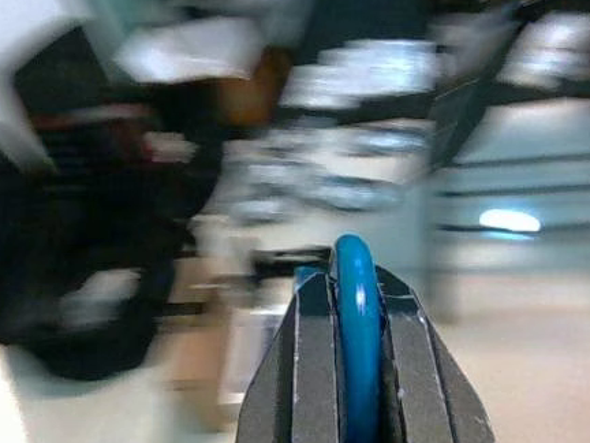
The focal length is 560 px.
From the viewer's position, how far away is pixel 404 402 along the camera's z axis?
0.07 m

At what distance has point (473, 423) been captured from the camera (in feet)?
0.22

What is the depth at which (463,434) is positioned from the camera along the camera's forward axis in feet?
0.22

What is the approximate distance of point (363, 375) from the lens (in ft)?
0.26

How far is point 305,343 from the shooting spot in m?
0.08

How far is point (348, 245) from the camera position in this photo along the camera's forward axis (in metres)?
0.10

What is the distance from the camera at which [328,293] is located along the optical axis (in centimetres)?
9.4

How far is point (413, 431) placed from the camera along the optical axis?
2.71 inches

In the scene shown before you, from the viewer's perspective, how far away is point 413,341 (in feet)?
0.26
